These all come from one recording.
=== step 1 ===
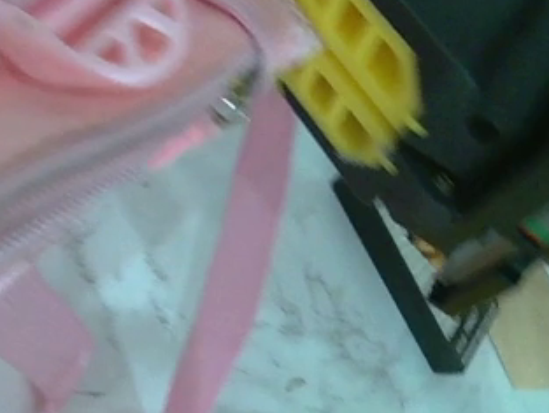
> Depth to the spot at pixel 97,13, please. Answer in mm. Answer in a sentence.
As far as I can tell, the spot at pixel 97,13 is 128 millimetres from the camera.
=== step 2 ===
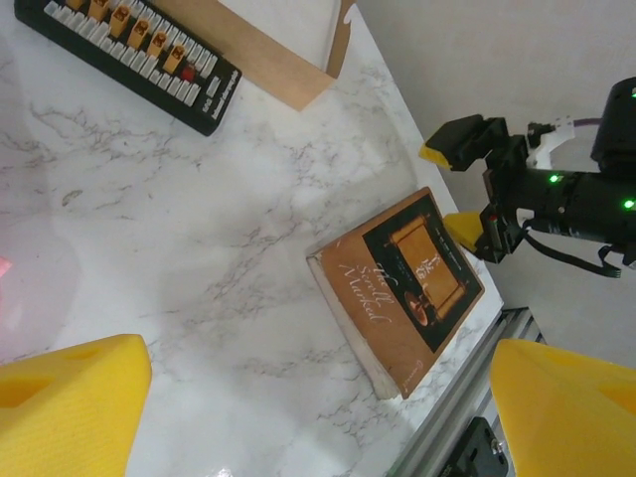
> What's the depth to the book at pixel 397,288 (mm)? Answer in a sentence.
The estimated depth of the book at pixel 397,288 from the camera is 383 millimetres.
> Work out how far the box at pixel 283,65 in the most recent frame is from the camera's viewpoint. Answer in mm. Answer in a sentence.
The camera sees the box at pixel 283,65 in the most recent frame at a depth of 335 millimetres.
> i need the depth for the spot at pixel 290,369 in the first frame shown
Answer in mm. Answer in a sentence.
From where the picture was taken, the spot at pixel 290,369 in the first frame shown is about 345 millimetres away.
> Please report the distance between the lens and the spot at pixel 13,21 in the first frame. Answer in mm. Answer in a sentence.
The range from the camera to the spot at pixel 13,21 in the first frame is 123 millimetres.
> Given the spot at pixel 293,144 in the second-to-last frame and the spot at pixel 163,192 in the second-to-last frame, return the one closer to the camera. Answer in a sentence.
In the comparison between the spot at pixel 293,144 in the second-to-last frame and the spot at pixel 163,192 in the second-to-last frame, the closer to the camera is the spot at pixel 163,192 in the second-to-last frame.
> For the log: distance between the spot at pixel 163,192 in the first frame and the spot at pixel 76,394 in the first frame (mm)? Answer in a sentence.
The distance separating the spot at pixel 163,192 in the first frame and the spot at pixel 76,394 in the first frame is roughly 99 millimetres.
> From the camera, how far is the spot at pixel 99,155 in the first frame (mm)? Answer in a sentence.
The spot at pixel 99,155 in the first frame appears at a camera distance of 127 millimetres.
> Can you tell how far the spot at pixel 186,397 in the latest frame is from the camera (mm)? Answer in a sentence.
The range from the camera to the spot at pixel 186,397 in the latest frame is 254 millimetres.
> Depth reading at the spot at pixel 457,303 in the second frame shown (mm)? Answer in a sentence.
The photo places the spot at pixel 457,303 in the second frame shown at a depth of 429 millimetres.
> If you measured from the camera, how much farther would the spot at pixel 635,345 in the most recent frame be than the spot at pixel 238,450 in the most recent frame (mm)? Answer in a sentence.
The additional distance from the camera to the spot at pixel 635,345 in the most recent frame, beyond the spot at pixel 238,450 in the most recent frame, is 233 millimetres.
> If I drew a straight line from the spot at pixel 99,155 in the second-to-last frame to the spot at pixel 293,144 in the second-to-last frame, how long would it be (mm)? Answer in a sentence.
The spot at pixel 293,144 in the second-to-last frame lies at a distance from the spot at pixel 99,155 in the second-to-last frame of about 248 millimetres.
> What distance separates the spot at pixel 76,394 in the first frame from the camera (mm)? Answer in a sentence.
The spot at pixel 76,394 in the first frame lies at roughly 257 millimetres from the camera.
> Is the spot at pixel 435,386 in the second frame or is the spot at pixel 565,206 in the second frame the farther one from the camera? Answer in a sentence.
Comparing the spot at pixel 565,206 in the second frame and the spot at pixel 435,386 in the second frame, the more distant object is the spot at pixel 435,386 in the second frame.
